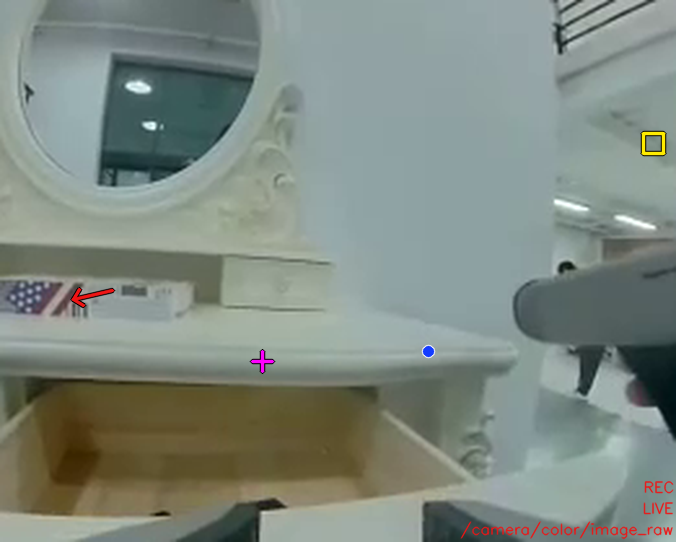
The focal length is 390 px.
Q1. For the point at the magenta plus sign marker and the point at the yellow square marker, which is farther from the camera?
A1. the point at the yellow square marker

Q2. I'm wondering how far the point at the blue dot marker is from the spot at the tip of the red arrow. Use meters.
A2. approx. 0.373 metres

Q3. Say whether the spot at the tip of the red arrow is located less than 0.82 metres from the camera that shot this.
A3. yes

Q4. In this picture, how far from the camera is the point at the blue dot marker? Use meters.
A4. approx. 0.364 metres

